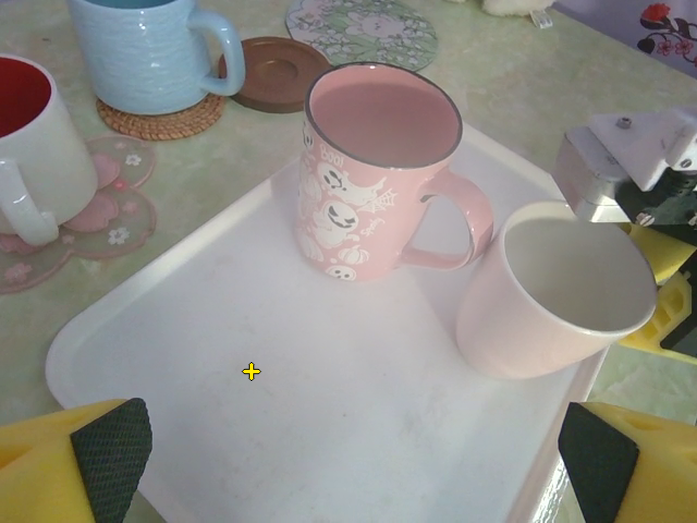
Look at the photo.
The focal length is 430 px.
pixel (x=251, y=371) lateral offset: 63 mm left.
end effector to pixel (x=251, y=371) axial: 125 mm.
